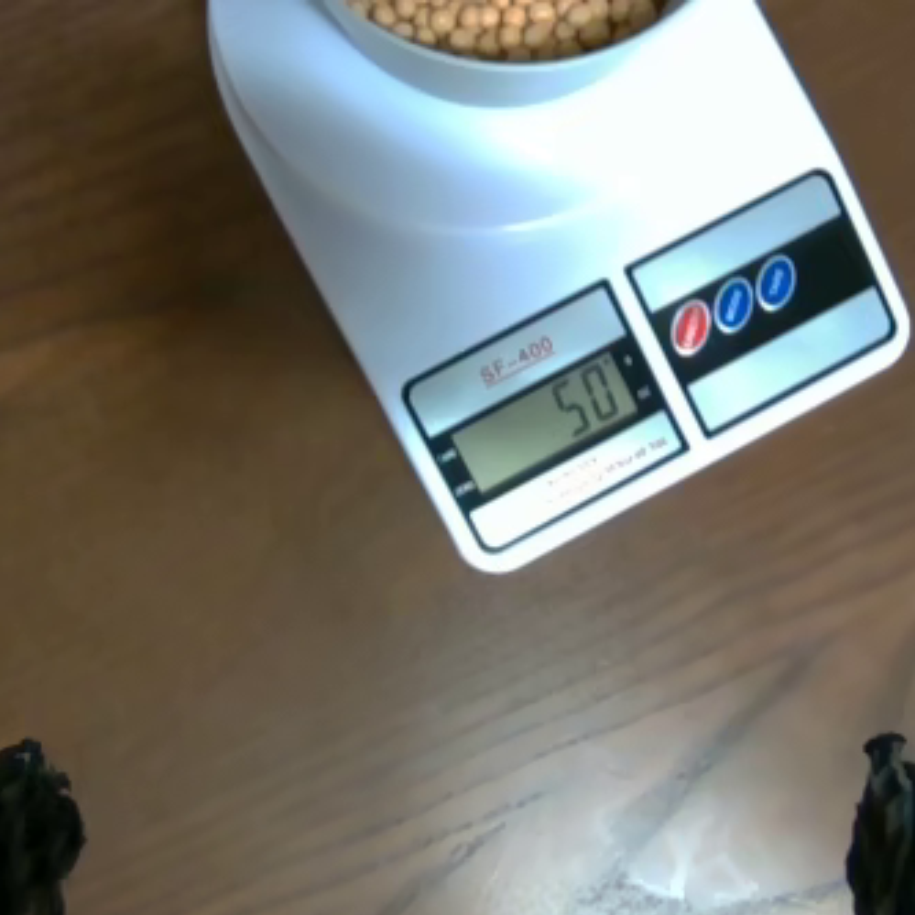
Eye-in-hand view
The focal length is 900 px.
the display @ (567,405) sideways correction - Right: 0.03 m
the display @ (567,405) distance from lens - 0.26 m
